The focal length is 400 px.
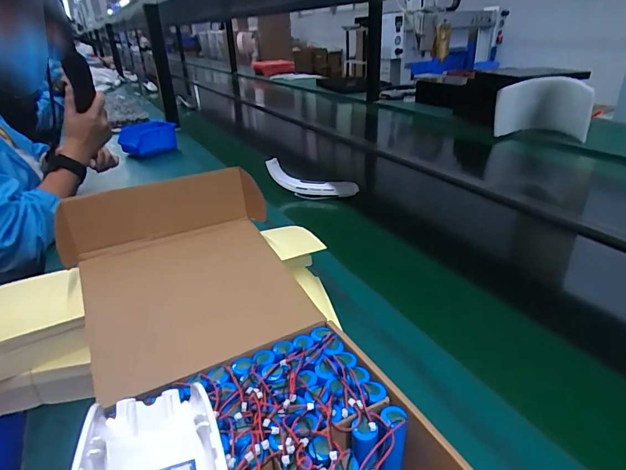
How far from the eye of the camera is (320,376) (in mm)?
318

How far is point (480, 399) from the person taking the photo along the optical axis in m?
0.370

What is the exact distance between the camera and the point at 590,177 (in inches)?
43.69

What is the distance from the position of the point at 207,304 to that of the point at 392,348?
0.672ft

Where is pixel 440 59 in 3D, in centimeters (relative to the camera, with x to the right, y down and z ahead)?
(74.1, -102.1, 233.2)

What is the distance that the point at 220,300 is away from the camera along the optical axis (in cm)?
44.7

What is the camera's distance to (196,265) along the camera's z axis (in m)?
0.451

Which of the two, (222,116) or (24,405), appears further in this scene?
(222,116)

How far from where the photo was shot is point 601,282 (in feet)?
4.528

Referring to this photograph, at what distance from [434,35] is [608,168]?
169.4 cm

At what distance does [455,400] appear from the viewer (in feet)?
1.191

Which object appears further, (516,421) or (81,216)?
(81,216)

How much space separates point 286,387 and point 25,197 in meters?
0.600

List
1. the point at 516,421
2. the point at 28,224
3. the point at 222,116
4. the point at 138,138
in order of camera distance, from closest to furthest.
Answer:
the point at 516,421 → the point at 28,224 → the point at 138,138 → the point at 222,116

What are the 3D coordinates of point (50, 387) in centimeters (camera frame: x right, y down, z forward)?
(-24.6, 14.3, 37.5)

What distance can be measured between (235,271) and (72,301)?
160mm

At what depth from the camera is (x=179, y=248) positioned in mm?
458

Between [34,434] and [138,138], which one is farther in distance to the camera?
[138,138]

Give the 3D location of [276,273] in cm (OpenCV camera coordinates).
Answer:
(-4.0, 4.2, 43.7)

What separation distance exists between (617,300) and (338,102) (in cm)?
151.9

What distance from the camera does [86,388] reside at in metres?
0.386

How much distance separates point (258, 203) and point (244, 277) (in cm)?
9.2

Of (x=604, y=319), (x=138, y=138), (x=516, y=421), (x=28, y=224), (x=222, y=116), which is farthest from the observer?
(x=222, y=116)
